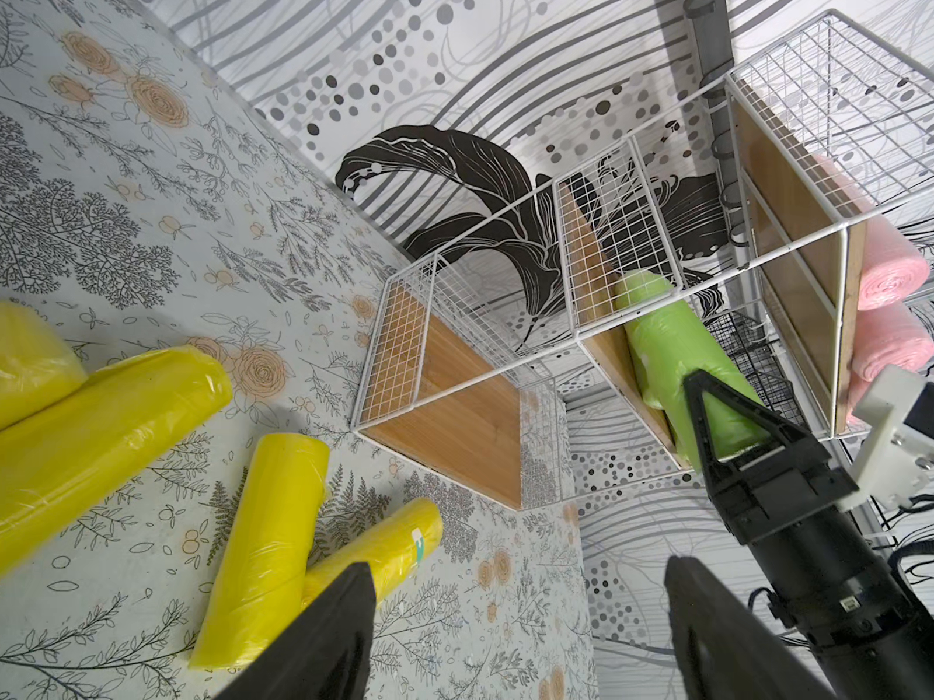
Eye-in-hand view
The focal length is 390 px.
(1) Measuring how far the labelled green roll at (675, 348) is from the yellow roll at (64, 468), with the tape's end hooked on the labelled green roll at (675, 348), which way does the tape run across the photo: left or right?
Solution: left
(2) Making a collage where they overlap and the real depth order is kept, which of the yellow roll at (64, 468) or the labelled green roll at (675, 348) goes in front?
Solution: the yellow roll
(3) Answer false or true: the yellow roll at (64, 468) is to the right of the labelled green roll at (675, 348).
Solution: false
